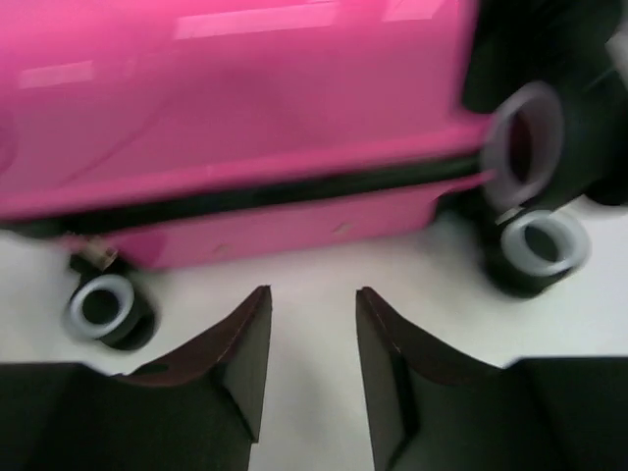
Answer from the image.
Which is the more distant of the spot at (x=429, y=301) and the spot at (x=93, y=238)? Answer: The spot at (x=429, y=301).
What's the distance from my viewpoint to the spot at (x=183, y=64)? Answer: ~16.3 cm.
Tell me the distance from the viewpoint to the spot at (x=574, y=37). Answer: ~16.7 cm.
Estimate the distance between the camera and the spot at (x=410, y=369). Answer: ~7.2 cm.
How long would a straight line from the spot at (x=183, y=64) to the spot at (x=486, y=28) be? Answer: ~13.3 cm.
What depth would a depth sensor at the camera report for the spot at (x=261, y=107)? Answer: ~18.2 cm.
How much distance separates the camera from the spot at (x=486, y=28)? Answer: ~16.8 cm.
